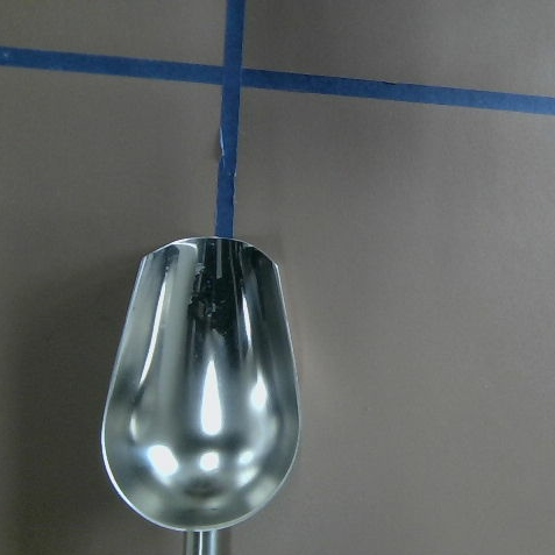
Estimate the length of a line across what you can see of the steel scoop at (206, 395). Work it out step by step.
True size ≈ 15.3 cm
Edge pixels: (183, 529), (234, 240)
Size in the image = √((234 − 183)² + (529 − 240)²) = 293 px
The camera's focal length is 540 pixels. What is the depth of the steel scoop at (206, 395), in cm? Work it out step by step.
Depth = focal length × true size / size in the image = 540 × 15.3 / 293 = 28.2 cm
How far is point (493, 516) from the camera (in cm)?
33.2
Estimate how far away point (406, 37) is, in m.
0.307
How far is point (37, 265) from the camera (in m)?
0.294
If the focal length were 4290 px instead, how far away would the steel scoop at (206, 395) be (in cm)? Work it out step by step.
Depth = focal length × true size / size in the image = 4290 × 15.3 / 293 = 224.0 cm
